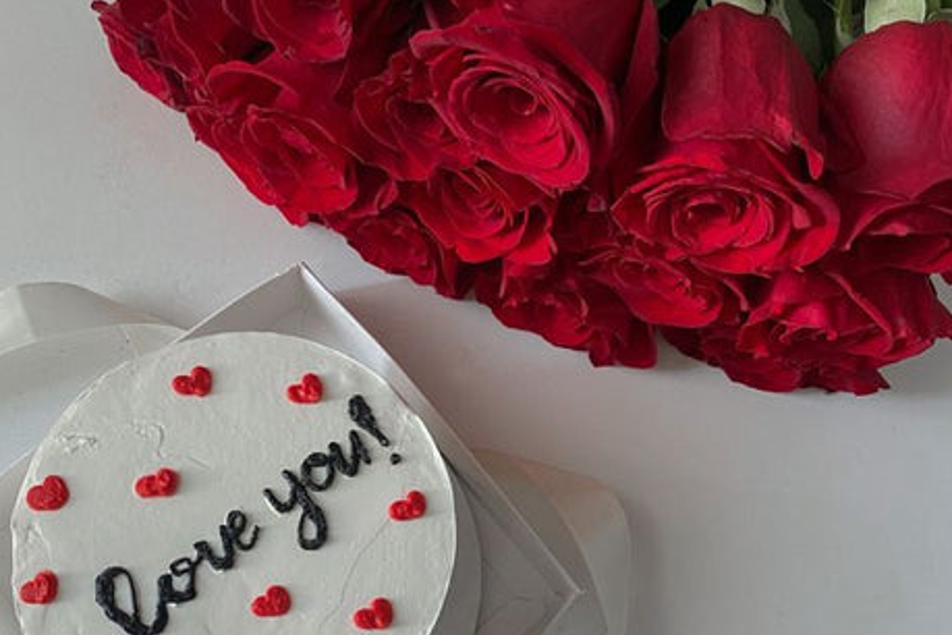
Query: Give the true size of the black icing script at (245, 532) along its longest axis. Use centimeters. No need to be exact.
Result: 8 centimeters
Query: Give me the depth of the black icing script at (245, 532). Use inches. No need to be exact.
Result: 23 inches
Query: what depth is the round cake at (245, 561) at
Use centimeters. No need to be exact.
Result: 57 centimeters
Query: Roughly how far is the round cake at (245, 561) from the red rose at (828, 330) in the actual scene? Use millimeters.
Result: 157 millimeters
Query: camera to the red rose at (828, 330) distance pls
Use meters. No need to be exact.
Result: 0.53 meters
